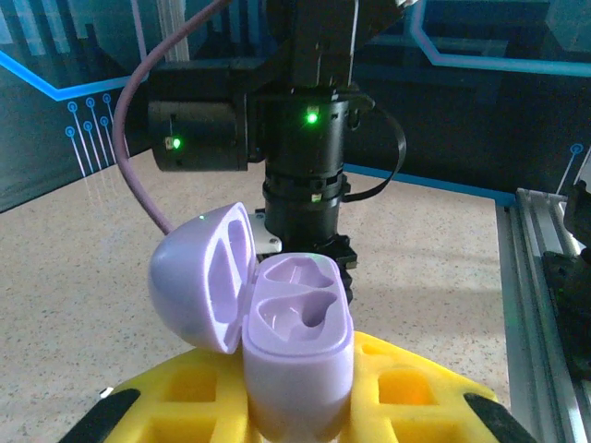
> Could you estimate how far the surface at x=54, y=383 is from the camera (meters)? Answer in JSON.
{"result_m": 0.306}
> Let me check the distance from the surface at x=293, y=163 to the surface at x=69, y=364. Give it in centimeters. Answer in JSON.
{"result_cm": 27.8}
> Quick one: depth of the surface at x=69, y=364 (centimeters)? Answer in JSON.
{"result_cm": 32.3}
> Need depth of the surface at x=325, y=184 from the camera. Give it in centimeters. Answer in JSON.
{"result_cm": 24.7}
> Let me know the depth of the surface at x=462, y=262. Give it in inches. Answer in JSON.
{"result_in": 18.2}
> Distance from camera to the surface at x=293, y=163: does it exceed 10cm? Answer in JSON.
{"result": true}
